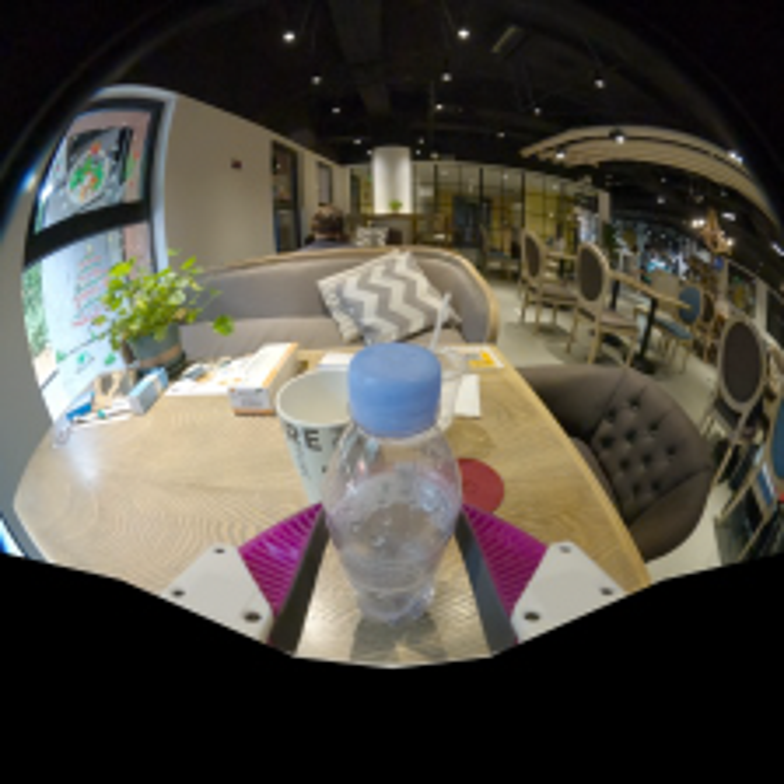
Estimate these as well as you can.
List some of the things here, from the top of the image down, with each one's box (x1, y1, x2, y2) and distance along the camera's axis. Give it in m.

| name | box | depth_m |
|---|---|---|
| white cylindrical lamp | [371, 147, 413, 214] | 4.056 |
| green potted plant | [602, 220, 620, 259] | 4.129 |
| chevron pillow | [354, 228, 388, 248] | 3.428 |
| gray sofa | [182, 245, 497, 360] | 1.441 |
| chevron pillow | [336, 252, 441, 343] | 1.220 |
| tissue box | [228, 343, 298, 413] | 0.453 |
| white paper cup | [276, 368, 350, 504] | 0.282 |
| tissue box | [126, 368, 168, 416] | 0.469 |
| red round coaster | [458, 458, 504, 511] | 0.324 |

